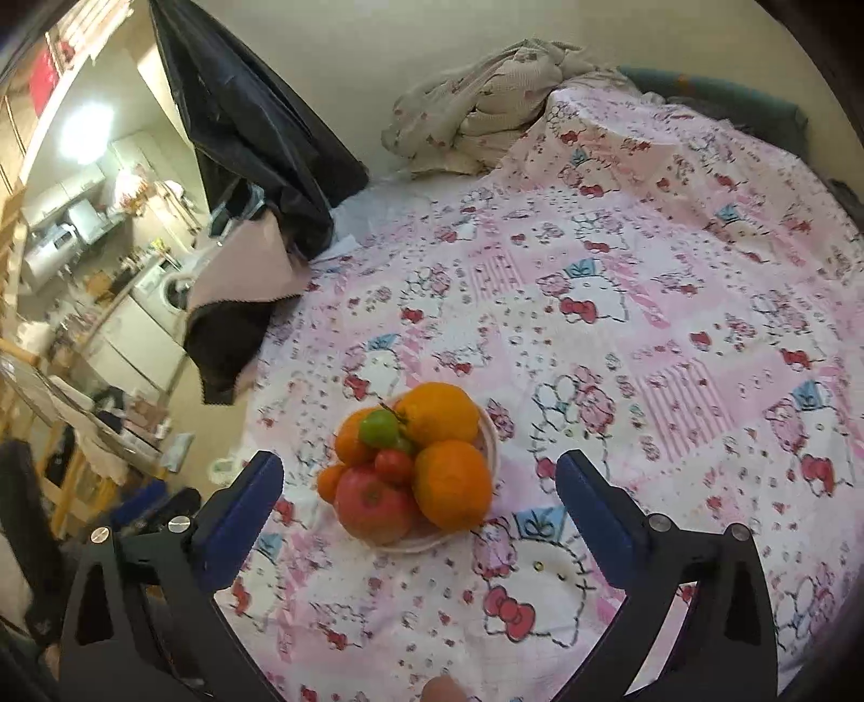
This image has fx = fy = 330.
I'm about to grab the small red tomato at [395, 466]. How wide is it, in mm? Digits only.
33
